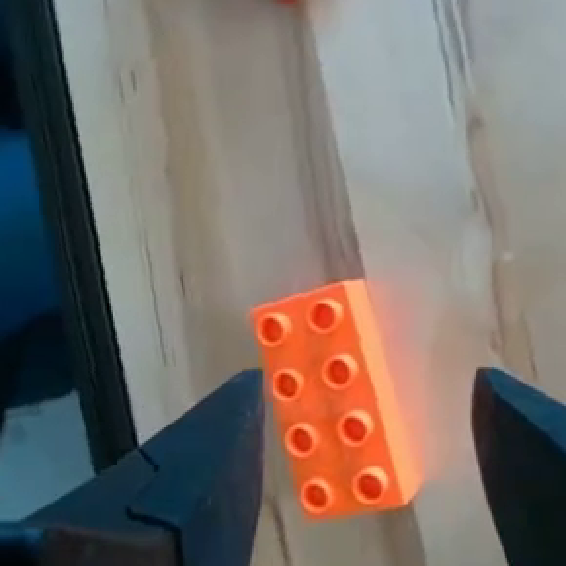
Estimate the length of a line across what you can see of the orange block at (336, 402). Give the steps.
Physical size ≈ 6.5 cm
Edge pixels: (305, 292), (367, 511)
Apparent size = sqrt((367 - 305)^2 + (511 - 292)^2) = 228 px
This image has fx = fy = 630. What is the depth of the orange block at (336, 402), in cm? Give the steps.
Distance = focal length * physical size / apparent size = 630 * 6.5 / 228 = 18.0 cm
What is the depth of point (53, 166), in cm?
23.1
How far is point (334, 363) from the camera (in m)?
0.180
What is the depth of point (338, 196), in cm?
19.6
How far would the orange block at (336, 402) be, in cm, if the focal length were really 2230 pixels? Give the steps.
Distance = focal length * physical size / apparent size = 2230 * 6.5 / 228 = 63.6 cm
